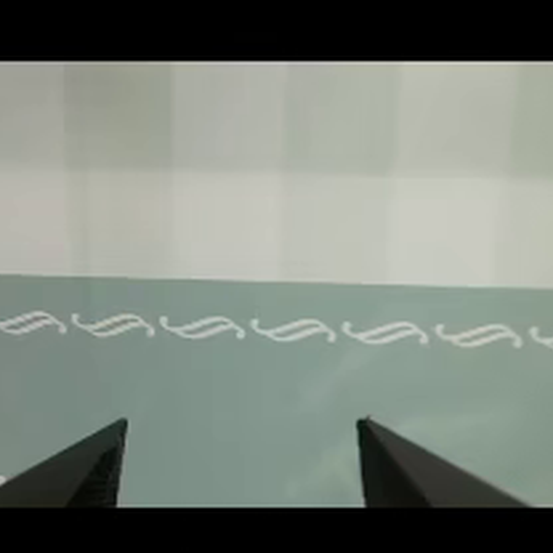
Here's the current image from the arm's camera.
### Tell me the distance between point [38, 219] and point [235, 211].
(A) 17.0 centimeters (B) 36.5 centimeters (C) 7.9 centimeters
(C) 7.9 centimeters

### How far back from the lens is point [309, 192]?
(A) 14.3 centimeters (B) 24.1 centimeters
(B) 24.1 centimeters

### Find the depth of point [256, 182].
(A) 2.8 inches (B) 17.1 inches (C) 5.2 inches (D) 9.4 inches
(D) 9.4 inches

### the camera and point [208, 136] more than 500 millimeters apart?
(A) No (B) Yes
(A) No

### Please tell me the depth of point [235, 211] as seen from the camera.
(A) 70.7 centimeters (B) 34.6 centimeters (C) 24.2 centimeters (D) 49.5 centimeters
(C) 24.2 centimeters

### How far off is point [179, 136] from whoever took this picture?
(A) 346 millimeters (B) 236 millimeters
(B) 236 millimeters

